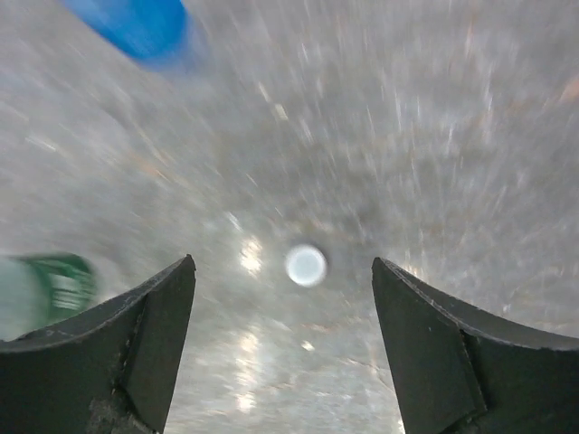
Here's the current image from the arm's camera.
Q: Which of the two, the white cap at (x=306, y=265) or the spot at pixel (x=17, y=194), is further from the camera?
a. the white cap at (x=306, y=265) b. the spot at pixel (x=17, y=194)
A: b. the spot at pixel (x=17, y=194)
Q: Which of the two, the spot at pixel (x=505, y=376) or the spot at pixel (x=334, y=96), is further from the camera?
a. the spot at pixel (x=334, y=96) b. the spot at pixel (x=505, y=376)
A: a. the spot at pixel (x=334, y=96)
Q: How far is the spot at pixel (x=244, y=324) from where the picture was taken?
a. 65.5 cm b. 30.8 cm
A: b. 30.8 cm
